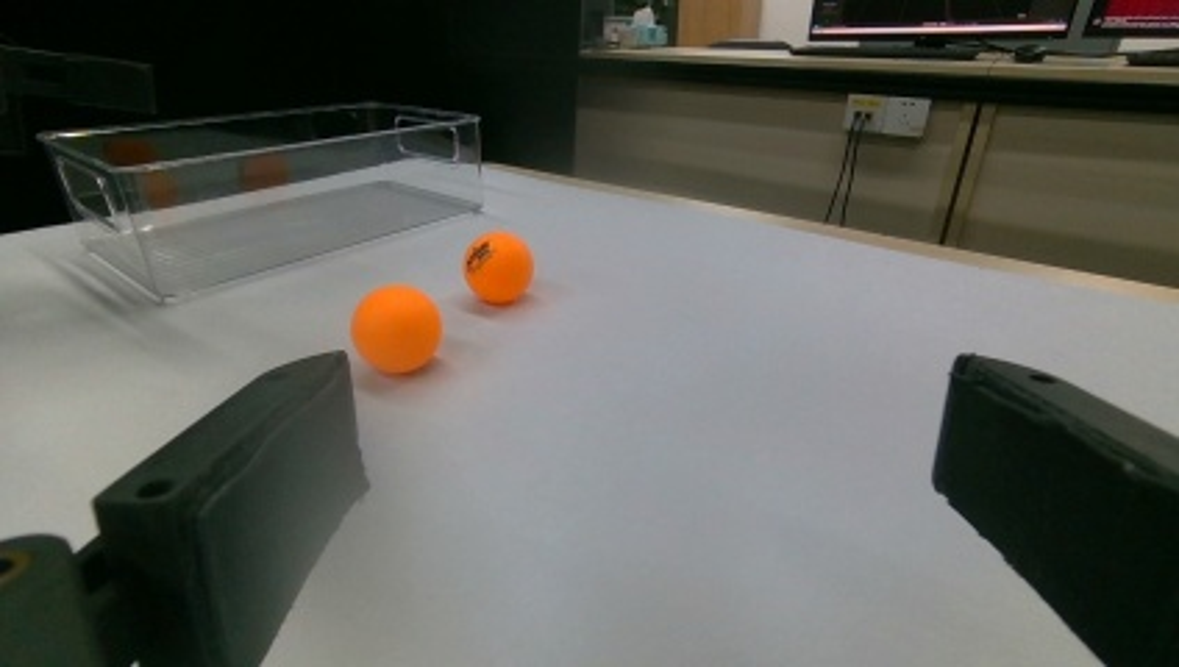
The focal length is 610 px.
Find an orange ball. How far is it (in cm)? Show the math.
Location: (396, 318)
Edge pixels: (366, 360), (429, 297)
Size in the image = sqrt((429 - 366)**2 + (360 - 297)**2) = 89 px
Physical size ~ 3.8 cm
Depth = focal length * physical size / size in the image = 610 * 3.8 / 89 = 26.0 cm
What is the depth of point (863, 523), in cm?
19.8
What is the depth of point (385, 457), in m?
0.230
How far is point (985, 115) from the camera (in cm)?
126.1
